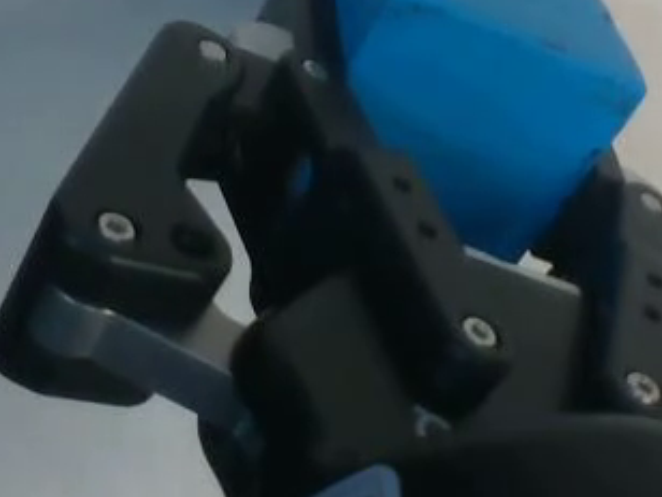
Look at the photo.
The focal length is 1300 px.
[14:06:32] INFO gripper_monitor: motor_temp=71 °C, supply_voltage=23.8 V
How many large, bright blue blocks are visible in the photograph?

One block.

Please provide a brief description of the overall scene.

The photograph shows a close view of a dark mechanical gripper with jointed fingers and visible screws. A bright blue block sits among the fingers at the upper right, against a pale, plain background.

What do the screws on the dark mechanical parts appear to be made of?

The screws appear to be made of silver-coloured metal.

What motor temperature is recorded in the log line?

71 °C

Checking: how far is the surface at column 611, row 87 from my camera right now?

0.204 meters

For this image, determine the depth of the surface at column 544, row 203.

0.216 meters

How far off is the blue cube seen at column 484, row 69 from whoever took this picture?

0.202 meters

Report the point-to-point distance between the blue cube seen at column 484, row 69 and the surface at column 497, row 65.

0.002 meters

